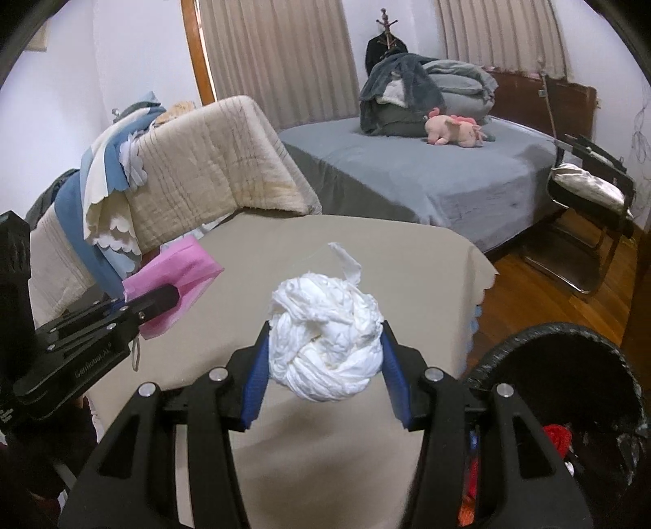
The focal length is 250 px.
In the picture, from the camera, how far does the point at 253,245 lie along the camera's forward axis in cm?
48.9

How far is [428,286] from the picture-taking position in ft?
1.09

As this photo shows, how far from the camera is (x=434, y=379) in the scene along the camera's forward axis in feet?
0.24

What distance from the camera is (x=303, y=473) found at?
7.05 inches

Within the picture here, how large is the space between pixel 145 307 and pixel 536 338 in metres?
0.39

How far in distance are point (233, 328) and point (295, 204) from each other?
30.1 centimetres

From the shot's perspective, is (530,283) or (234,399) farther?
(530,283)

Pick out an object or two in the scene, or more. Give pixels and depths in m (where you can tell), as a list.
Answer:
- crumpled white tissue ball (325, 342): 0.101 m
- pink plush toy (451, 130): 0.956 m
- black metal chair (586, 203)
- black-lined trash bin (569, 390)
- grey bed (427, 175): 0.711 m

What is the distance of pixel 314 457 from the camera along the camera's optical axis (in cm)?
19.2

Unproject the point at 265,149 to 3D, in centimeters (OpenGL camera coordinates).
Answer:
(-13.2, 25.1, -48.1)

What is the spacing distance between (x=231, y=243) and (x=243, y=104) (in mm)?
313

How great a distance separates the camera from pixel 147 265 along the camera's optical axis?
0.504ft

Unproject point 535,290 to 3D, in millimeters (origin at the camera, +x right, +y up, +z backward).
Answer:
(930, -105, -819)

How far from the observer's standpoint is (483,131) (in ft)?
3.38

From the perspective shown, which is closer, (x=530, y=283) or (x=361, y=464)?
(x=361, y=464)

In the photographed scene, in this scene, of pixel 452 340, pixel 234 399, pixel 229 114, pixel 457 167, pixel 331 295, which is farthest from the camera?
pixel 457 167

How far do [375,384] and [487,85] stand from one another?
4.980 feet

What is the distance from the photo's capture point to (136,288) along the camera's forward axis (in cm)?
14.5
